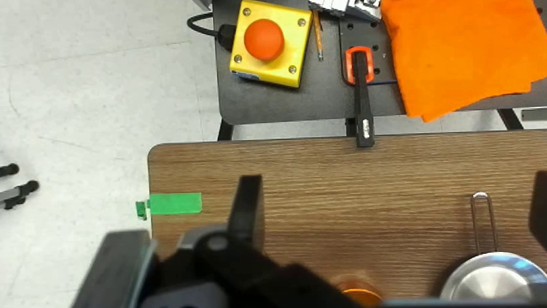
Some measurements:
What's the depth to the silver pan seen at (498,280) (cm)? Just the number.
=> 54.1
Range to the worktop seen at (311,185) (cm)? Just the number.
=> 56.2
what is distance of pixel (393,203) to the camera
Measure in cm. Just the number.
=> 55.4
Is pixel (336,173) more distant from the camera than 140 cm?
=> No.
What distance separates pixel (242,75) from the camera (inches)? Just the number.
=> 20.5
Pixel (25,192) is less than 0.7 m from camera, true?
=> No.
